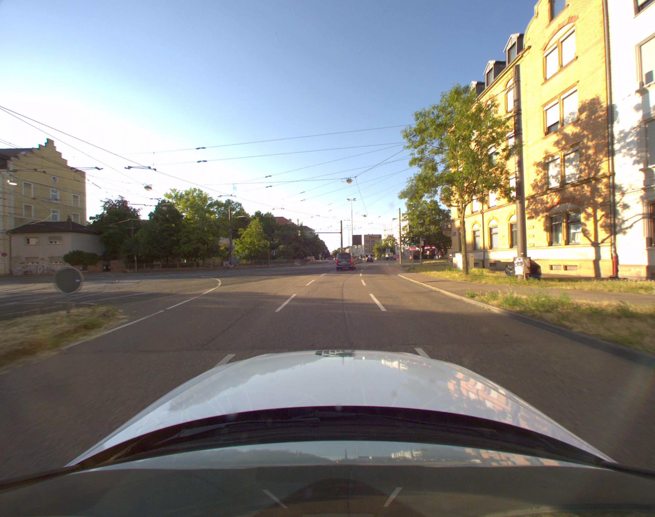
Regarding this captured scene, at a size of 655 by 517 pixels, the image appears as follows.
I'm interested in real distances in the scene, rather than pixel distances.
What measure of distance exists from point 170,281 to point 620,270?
86.0ft

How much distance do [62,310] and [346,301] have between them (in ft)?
25.7

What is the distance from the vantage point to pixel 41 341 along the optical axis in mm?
4325

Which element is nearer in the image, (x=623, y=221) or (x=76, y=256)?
(x=623, y=221)

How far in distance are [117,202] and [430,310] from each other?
8366cm

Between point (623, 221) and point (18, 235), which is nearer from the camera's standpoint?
point (623, 221)

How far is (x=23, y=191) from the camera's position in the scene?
128ft

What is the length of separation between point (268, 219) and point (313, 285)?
66.2m

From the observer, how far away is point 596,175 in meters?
12.7

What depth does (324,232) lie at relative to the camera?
1730 inches

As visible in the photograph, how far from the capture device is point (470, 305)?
7232 mm

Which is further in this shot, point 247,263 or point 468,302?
point 247,263

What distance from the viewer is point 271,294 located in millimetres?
9766

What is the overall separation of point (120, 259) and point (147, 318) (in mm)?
44068

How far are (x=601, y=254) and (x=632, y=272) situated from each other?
4.85ft

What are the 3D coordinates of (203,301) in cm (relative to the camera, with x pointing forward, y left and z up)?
(841, 440, -151)

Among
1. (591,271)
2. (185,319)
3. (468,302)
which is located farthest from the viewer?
(591,271)

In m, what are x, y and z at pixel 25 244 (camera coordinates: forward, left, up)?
(37.29, 46.59, 1.92)

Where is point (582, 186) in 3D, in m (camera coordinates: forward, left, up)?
(13.50, -13.79, 3.86)

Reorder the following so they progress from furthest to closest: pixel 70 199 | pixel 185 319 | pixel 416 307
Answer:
pixel 70 199 → pixel 416 307 → pixel 185 319

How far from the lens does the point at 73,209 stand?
46.8 metres

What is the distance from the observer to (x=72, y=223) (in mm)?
40227

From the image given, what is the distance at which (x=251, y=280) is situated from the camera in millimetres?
15861
